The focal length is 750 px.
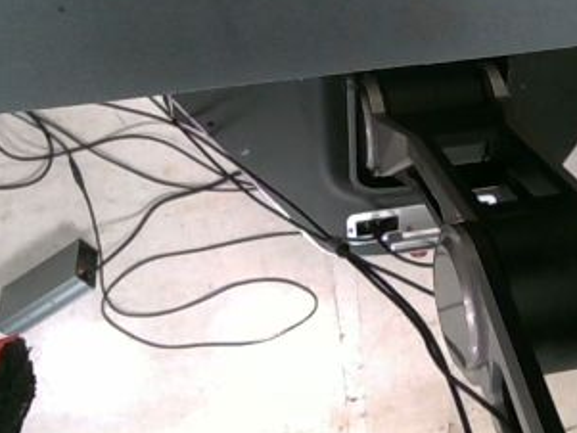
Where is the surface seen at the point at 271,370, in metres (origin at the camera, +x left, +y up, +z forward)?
(0.033, -0.310, 1.517)

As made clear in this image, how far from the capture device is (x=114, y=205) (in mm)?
1230

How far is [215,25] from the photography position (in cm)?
20.8

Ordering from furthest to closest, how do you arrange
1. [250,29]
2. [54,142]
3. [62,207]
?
[62,207]
[54,142]
[250,29]

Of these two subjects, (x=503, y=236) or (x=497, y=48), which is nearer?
(x=497, y=48)

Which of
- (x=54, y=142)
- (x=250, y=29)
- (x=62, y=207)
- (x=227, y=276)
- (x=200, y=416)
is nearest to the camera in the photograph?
(x=250, y=29)

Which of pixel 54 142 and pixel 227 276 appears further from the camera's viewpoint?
pixel 227 276

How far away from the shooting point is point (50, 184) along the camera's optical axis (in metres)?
1.190

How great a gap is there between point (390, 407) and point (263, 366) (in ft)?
1.072

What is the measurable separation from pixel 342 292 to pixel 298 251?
13.7 centimetres

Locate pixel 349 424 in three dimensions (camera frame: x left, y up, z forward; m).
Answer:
(-0.138, -0.463, 1.672)

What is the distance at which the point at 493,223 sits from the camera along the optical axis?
52.4 cm

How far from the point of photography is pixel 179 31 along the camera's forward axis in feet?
0.684

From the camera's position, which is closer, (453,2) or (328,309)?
(453,2)

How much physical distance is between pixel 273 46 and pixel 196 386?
138.2 cm

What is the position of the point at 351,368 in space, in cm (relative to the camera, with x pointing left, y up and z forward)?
(-13.1, -31.2, 153.7)

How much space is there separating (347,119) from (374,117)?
71 mm

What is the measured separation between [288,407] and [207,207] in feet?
1.885

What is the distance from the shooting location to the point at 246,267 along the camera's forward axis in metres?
1.320

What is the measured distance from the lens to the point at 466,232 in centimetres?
51.8

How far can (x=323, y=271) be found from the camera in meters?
1.342

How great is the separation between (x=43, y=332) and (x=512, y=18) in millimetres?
1297

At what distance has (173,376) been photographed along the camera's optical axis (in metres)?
1.499
